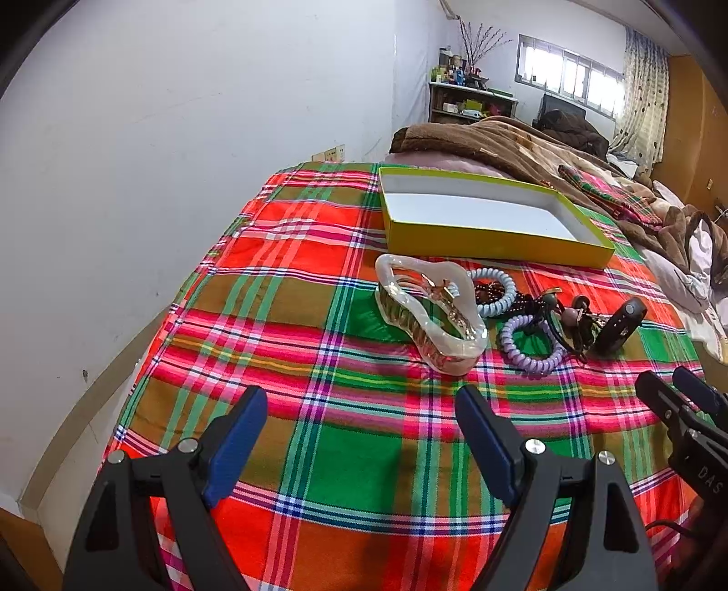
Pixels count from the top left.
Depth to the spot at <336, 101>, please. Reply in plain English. Maybe 104.0 cm.
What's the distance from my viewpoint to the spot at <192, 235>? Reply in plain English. Maybe 77.5 cm.
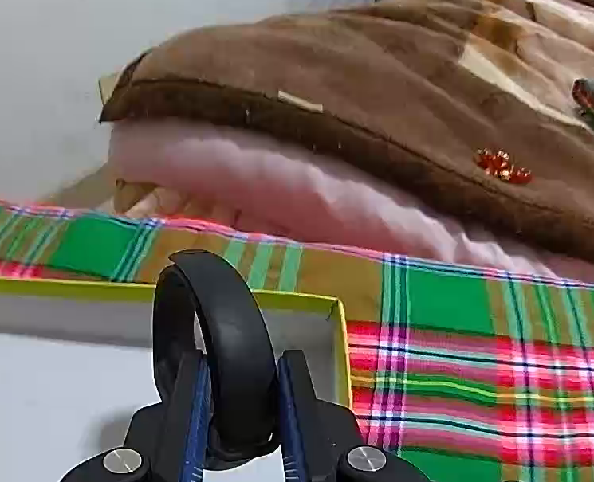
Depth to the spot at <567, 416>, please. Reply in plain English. Maybe 18.4 cm.
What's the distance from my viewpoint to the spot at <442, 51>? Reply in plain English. Maybe 51.7 cm.
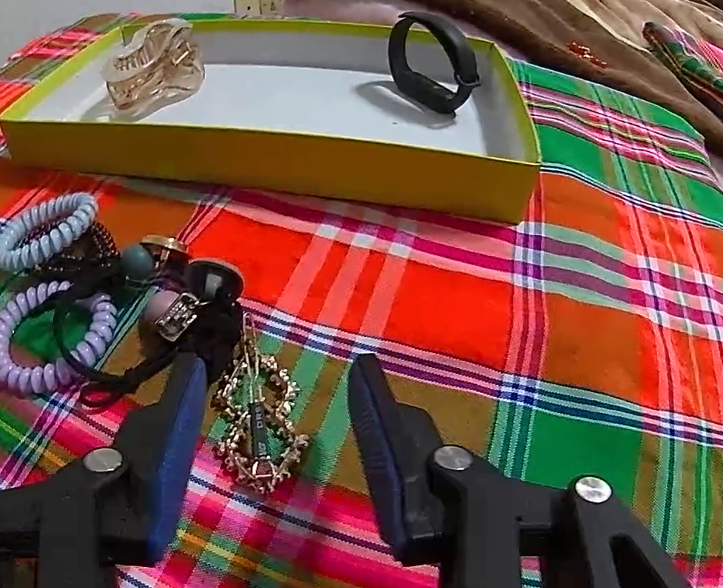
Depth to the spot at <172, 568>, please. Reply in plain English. Maybe 10.9 cm.
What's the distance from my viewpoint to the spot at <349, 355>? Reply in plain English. Maybe 16.1 cm.
